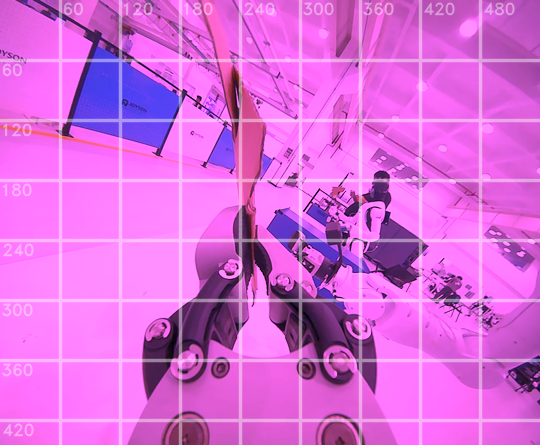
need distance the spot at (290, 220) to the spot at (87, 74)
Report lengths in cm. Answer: around 265 cm
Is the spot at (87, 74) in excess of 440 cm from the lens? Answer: no
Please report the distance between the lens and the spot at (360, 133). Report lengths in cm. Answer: around 660 cm
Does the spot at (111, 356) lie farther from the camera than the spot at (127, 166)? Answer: no
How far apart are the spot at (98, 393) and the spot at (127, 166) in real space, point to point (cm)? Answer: around 288 cm
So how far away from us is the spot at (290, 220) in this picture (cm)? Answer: around 111 cm
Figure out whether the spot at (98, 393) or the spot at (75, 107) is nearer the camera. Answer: the spot at (98, 393)
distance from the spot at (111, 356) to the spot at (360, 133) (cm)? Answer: around 794 cm
